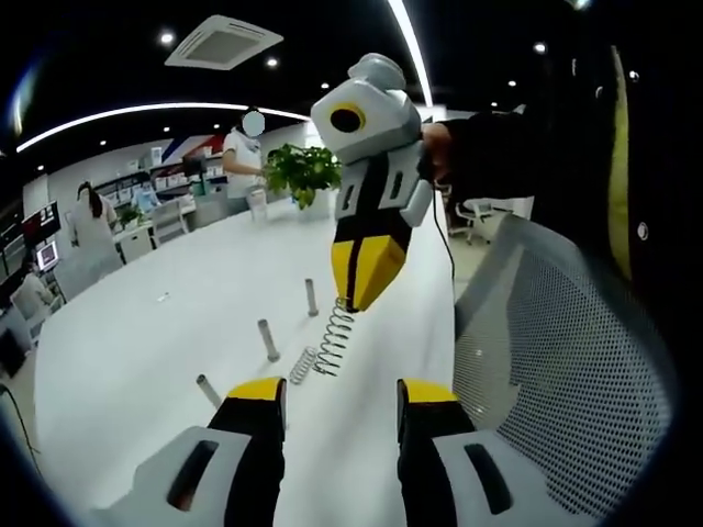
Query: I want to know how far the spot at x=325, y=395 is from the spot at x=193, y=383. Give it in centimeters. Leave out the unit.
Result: 17.0
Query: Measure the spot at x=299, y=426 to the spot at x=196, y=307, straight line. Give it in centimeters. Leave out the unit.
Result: 32.6
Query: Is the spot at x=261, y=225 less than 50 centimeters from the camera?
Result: no
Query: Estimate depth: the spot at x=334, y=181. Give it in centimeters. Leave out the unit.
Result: 85.1
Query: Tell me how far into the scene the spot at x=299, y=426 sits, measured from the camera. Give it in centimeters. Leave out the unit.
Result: 18.2
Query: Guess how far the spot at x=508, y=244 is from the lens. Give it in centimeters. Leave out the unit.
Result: 26.2
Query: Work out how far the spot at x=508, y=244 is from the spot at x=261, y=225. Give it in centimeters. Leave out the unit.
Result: 91.6
